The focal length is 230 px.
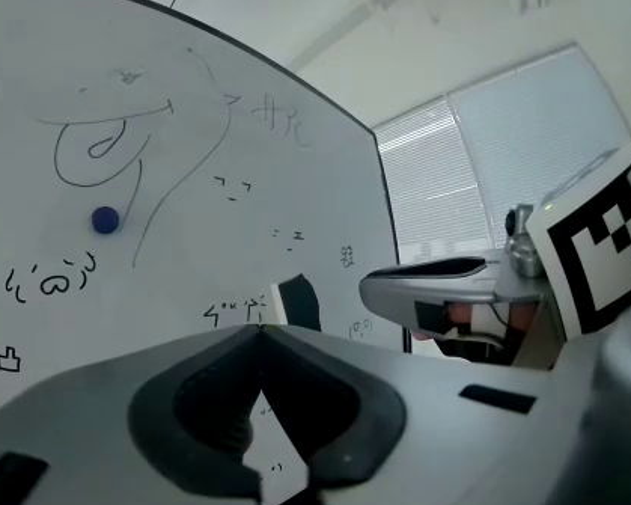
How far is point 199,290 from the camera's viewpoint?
25.2 centimetres

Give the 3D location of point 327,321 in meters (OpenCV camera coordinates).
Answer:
(0.024, 0.127, 0.424)

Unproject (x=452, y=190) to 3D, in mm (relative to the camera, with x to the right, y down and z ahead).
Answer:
(979, -398, 1503)

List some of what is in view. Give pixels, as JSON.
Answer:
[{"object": "eraser", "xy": [301, 300]}]

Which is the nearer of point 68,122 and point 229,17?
point 68,122

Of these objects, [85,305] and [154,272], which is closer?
[85,305]

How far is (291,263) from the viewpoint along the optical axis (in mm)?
372

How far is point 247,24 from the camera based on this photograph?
145.1 centimetres

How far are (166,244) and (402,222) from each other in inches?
68.68

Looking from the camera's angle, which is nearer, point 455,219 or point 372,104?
point 455,219

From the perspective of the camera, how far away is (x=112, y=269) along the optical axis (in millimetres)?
178

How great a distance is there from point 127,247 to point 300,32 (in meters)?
2.687

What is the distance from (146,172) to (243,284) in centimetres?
19.1

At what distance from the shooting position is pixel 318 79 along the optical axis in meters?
2.169

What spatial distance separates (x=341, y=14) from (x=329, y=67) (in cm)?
60.6

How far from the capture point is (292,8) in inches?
54.05

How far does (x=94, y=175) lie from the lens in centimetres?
16.1

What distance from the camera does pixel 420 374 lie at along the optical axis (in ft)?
0.237
